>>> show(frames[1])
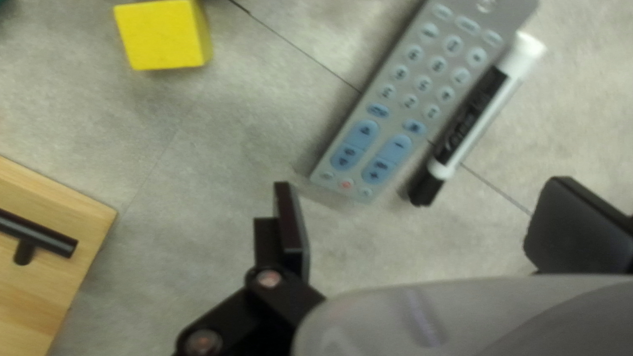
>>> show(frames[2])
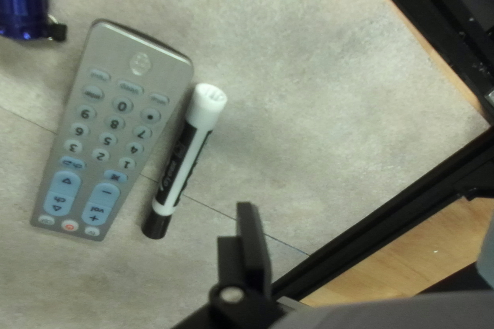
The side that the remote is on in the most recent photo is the left.
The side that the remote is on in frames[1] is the right.
